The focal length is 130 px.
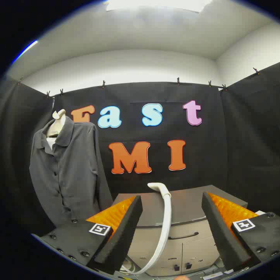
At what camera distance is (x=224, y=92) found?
1.069 m

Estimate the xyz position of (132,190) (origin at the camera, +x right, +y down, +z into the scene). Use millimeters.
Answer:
(-94, 553, 1128)

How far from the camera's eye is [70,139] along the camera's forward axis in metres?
0.496

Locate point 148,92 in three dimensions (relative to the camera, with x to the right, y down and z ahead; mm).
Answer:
(59, -568, 1212)

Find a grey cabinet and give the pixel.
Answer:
[186, 233]

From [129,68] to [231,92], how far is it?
1.310 meters

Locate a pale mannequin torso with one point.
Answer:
[56, 122]

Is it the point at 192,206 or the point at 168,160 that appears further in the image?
the point at 168,160

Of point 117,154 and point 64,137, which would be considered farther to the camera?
point 117,154

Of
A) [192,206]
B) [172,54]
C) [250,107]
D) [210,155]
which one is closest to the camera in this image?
[192,206]

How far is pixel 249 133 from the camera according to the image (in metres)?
0.763

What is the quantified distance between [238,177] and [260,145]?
17.11 inches

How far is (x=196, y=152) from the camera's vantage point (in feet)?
3.611

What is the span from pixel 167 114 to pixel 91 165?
920 mm

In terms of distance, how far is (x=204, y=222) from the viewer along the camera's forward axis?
0.869 feet

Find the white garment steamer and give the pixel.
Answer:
[166,217]

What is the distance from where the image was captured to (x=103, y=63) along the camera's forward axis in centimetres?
143.5

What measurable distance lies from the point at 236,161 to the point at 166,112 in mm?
894

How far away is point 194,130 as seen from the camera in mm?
1123

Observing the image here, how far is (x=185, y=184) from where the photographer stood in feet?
3.546

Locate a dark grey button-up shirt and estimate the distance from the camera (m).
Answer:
[68, 171], 0.473 m
